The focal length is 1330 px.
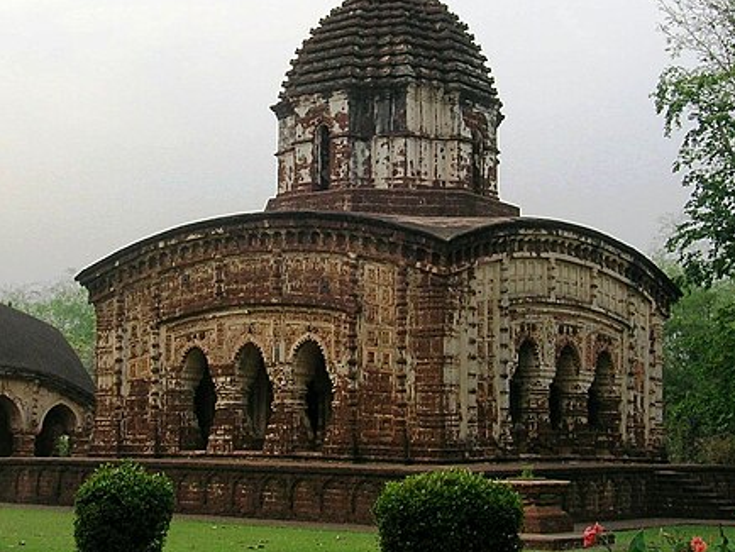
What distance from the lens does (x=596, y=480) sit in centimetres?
2060

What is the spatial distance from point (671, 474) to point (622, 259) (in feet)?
14.7

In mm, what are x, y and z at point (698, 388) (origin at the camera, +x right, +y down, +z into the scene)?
(7959, 2701, 32359)

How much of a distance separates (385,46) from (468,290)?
6292 mm

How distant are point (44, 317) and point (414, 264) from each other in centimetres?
5219

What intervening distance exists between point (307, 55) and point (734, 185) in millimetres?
9577

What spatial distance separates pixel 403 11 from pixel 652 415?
9.33m

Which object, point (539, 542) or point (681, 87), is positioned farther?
point (681, 87)

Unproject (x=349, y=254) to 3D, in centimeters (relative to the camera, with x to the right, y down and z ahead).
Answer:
(-29, -35, 2157)

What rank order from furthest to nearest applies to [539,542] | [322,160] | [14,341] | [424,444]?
[14,341]
[322,160]
[424,444]
[539,542]

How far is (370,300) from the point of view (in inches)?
842

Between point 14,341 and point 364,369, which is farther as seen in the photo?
point 14,341

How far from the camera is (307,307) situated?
21758 millimetres

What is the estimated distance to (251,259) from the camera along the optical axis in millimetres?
22388

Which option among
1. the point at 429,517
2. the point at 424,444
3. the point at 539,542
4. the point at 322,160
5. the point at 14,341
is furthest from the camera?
the point at 14,341

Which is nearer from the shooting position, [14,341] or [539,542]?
[539,542]

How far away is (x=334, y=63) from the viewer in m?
25.7

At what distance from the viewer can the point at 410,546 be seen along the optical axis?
10.7 m

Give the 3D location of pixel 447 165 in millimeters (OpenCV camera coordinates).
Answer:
(1516, -2097, 25087)

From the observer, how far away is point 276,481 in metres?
19.6

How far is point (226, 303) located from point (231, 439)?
2.29 meters

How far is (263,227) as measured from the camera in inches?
875

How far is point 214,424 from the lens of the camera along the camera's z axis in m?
22.8
